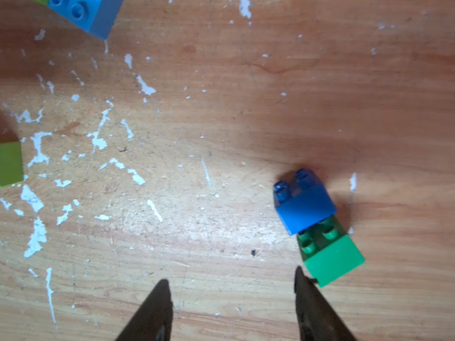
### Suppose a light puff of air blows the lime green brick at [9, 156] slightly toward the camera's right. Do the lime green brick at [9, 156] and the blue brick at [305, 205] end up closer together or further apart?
closer together

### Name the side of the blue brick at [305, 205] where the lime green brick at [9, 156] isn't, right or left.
right

